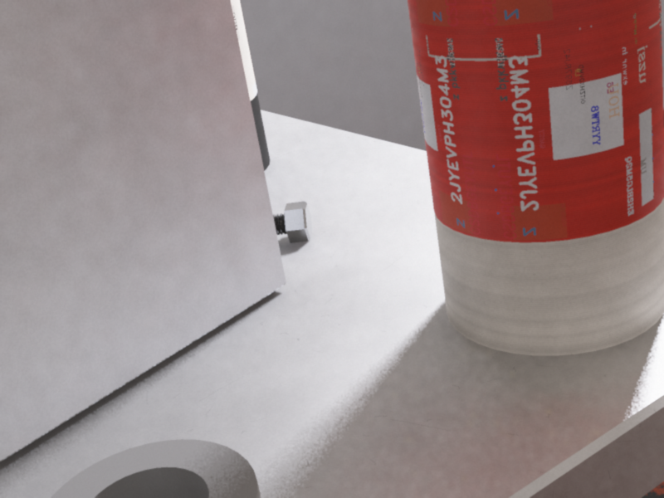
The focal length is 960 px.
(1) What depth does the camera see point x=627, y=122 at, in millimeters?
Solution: 279mm
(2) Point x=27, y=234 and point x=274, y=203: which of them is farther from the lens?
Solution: Point x=274, y=203
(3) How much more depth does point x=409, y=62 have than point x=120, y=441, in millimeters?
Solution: 2732mm
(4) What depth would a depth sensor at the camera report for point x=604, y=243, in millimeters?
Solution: 290mm
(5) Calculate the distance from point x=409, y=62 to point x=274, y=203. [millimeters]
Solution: 2634mm
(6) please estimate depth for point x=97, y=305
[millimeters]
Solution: 313mm
